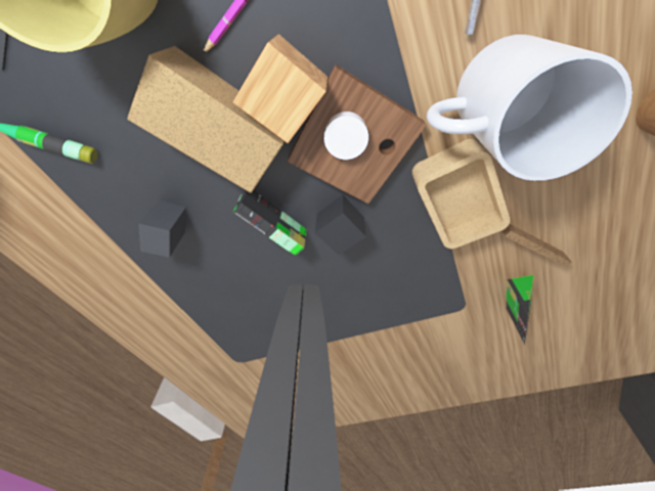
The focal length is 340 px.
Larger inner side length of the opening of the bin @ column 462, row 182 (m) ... 0.086 meters
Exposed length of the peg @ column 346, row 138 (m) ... 0.013 meters
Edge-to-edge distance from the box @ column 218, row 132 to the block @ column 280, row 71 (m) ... 0.005 meters
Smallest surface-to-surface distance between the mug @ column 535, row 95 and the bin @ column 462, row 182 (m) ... 0.006 meters
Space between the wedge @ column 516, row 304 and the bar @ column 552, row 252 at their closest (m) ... 0.036 meters
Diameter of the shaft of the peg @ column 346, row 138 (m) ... 0.040 meters
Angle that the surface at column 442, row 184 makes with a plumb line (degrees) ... 90 deg
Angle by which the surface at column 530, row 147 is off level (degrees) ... 90 deg
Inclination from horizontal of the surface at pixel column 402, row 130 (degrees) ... 0 deg
